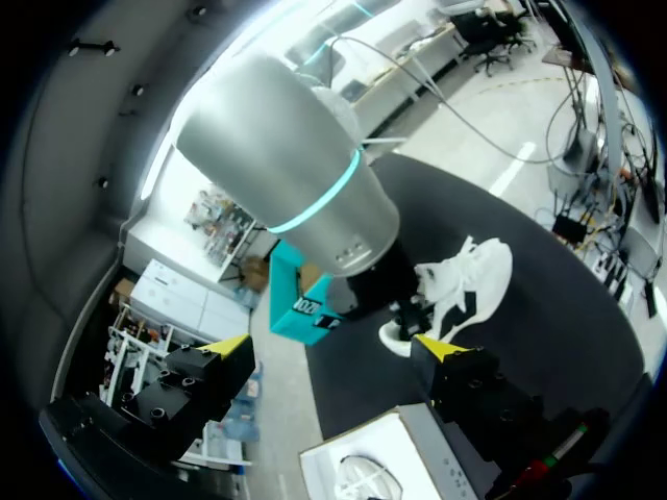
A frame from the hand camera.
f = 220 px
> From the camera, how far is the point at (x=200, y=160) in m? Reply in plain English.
From where the picture was taken, the point at (x=200, y=160) is about 0.113 meters away.
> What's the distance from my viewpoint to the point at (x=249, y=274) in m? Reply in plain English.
Looking through the camera, the point at (x=249, y=274) is about 3.246 meters away.
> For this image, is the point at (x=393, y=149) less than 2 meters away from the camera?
No
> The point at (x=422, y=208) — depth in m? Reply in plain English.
From the viewpoint of this photo, the point at (x=422, y=208) is 0.587 meters away.
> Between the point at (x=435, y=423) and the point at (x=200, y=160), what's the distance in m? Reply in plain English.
The estimated distance from the point at (x=200, y=160) to the point at (x=435, y=423) is 0.483 meters.
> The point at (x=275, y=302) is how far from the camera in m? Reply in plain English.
The point at (x=275, y=302) is at a depth of 0.696 meters.
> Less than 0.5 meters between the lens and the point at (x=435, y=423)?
Yes
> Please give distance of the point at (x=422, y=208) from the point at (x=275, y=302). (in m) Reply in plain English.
The direct distance between the point at (x=422, y=208) and the point at (x=275, y=302) works out to 0.542 meters.
